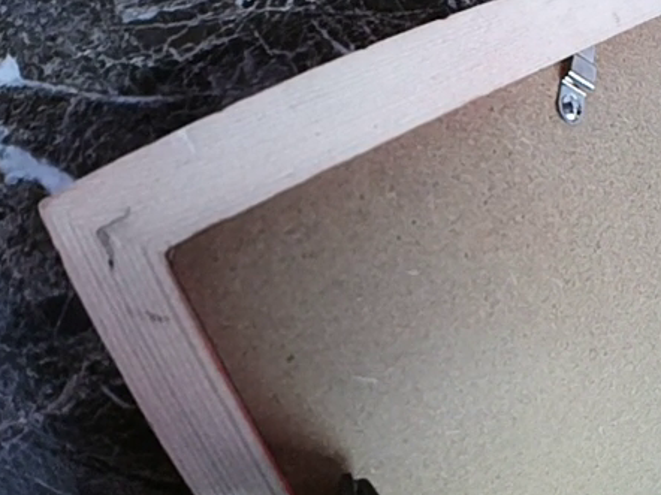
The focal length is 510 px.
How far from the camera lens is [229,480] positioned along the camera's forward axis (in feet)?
0.268

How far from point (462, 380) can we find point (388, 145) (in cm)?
5.1

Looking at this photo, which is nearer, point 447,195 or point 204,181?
point 204,181

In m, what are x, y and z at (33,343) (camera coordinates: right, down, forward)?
(-0.058, 0.020, 0.088)

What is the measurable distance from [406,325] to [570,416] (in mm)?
54

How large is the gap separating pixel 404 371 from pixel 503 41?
2.68 inches

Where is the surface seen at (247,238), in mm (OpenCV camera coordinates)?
(-15, -2, 92)

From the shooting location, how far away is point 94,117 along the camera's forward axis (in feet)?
0.290

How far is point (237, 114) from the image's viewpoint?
0.079 meters

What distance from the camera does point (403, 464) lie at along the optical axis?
102 millimetres

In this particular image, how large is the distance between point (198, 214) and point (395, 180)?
0.040 meters

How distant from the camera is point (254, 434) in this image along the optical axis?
0.088 m

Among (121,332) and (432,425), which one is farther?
(432,425)

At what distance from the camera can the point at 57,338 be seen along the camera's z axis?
0.090 metres

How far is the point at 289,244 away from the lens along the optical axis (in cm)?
9.4

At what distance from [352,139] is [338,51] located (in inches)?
1.12

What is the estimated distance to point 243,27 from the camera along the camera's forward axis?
3.74 inches

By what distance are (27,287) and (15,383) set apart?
0.068 feet

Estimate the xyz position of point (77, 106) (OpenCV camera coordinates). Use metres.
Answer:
(-0.048, -0.027, 0.087)

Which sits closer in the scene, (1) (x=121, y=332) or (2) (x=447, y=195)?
(1) (x=121, y=332)

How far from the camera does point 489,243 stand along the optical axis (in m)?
0.104
